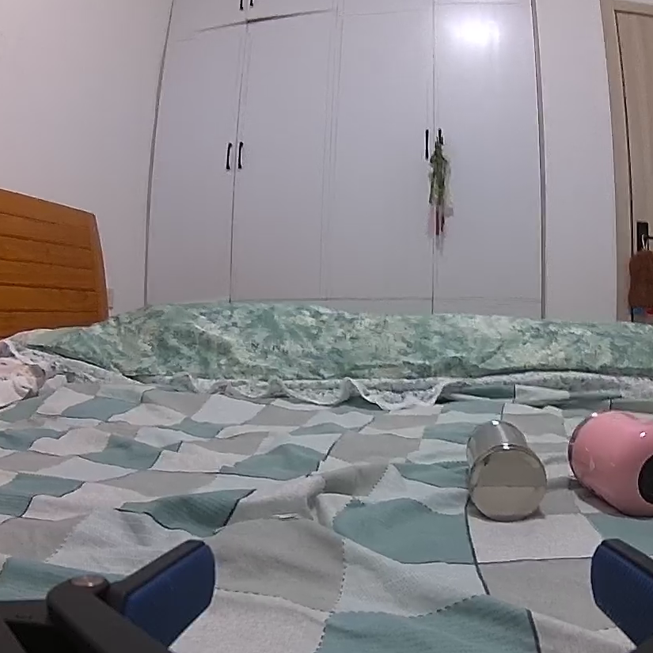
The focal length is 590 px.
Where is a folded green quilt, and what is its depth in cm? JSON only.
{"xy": [409, 347], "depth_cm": 124.1}
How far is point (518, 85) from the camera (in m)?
2.234
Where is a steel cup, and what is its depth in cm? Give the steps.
Pixel: (506, 471)
Edge pixels: (468, 471), (545, 471)
Apparent size = 545 − 468 = 77 px
Real size ≈ 6.5 cm
Depth = focal length × real size / apparent size = 590 × 6.5 / 77 = 49.8 cm
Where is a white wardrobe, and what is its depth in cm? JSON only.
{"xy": [344, 123], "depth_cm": 233.7}
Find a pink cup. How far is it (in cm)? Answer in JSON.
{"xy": [630, 463], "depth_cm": 47.3}
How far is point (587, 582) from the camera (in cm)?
34.1
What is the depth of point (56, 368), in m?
1.132
